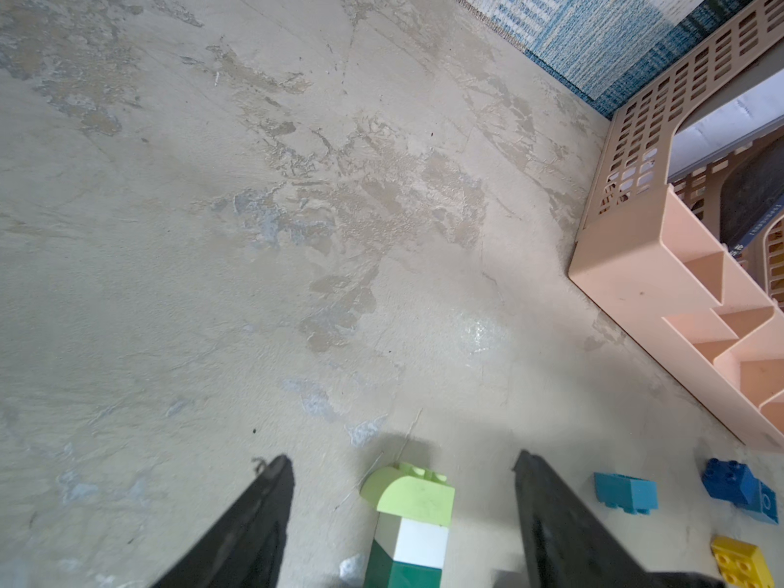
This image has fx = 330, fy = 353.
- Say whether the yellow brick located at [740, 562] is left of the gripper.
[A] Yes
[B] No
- B
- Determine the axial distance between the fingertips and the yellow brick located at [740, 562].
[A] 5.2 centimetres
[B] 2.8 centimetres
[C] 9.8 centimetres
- C
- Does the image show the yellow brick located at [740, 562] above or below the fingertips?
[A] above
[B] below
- B
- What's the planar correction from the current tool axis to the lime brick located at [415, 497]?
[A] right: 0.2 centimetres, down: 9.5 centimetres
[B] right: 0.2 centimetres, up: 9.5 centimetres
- A
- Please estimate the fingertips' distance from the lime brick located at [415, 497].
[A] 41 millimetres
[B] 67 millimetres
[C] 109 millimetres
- C
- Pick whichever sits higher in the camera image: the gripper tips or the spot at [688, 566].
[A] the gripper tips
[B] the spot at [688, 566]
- A
